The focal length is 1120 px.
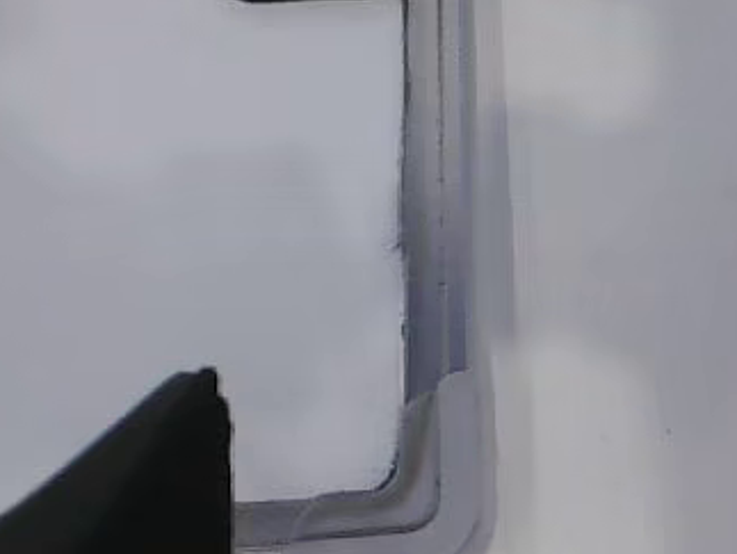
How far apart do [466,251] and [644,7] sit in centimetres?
10.2

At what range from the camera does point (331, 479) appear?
0.938ft

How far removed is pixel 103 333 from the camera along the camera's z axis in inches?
12.26

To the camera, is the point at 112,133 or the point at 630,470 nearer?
the point at 630,470

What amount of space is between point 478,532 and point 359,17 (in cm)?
15.9

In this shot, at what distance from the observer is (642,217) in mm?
314

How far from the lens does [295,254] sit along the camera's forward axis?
1.022 ft

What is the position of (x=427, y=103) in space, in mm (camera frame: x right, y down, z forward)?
(17, -50, 324)

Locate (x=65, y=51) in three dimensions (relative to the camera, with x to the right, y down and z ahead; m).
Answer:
(-0.090, -0.068, 0.348)

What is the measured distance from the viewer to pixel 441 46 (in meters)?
0.332

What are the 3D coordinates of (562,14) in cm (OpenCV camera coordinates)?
(6.0, -8.2, 34.2)

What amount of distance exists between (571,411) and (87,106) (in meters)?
0.166

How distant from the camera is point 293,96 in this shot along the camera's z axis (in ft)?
1.091

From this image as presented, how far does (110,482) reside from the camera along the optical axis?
96 mm

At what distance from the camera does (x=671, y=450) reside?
0.951 ft

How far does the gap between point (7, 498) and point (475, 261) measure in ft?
0.435

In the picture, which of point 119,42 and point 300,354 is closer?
point 300,354

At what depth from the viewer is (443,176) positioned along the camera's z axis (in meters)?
0.316

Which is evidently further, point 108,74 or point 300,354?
point 108,74

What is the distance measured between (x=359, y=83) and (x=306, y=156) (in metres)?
0.028
